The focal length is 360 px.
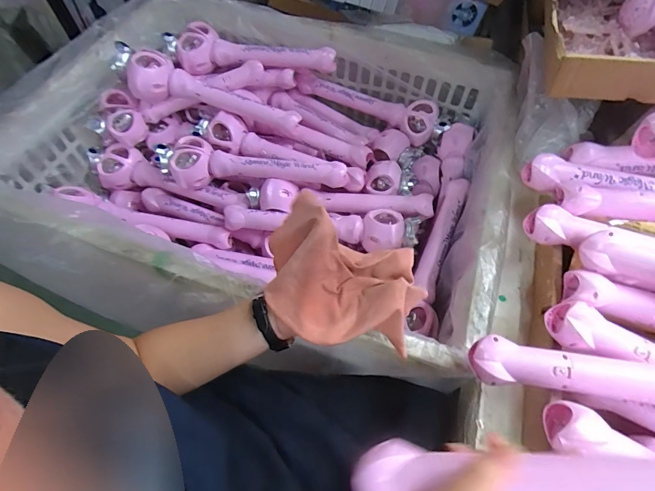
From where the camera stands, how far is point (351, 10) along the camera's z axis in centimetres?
80.5

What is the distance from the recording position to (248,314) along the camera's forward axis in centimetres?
38.1

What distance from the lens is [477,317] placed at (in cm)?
44.3

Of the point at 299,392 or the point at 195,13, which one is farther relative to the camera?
the point at 195,13

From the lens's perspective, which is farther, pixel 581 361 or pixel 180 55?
pixel 180 55

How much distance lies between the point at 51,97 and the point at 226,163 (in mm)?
312

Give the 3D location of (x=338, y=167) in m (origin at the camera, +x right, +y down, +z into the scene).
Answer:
(0.020, -0.144, 0.672)

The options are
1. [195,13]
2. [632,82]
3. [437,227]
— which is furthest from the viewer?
[195,13]

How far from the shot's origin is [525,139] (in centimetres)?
55.7

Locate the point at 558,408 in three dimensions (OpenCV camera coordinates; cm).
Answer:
(22.1, 15.5, 34.7)

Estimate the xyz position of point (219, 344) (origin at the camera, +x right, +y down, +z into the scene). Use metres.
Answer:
(-0.113, 0.104, 0.382)

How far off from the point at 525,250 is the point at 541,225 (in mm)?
84

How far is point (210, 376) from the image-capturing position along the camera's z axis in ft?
1.30

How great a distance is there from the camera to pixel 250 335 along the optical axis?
0.38 metres

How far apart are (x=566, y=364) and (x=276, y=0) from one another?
920 mm

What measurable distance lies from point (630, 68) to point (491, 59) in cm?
32.1

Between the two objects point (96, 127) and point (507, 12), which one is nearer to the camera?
point (96, 127)

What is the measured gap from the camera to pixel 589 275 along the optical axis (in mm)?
399

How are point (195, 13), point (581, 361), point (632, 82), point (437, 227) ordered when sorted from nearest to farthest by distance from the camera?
1. point (581, 361)
2. point (632, 82)
3. point (437, 227)
4. point (195, 13)

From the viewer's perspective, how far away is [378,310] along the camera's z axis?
0.36m

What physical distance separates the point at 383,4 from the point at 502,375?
77.3cm

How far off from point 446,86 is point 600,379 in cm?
62.5

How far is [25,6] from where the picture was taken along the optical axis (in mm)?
1024
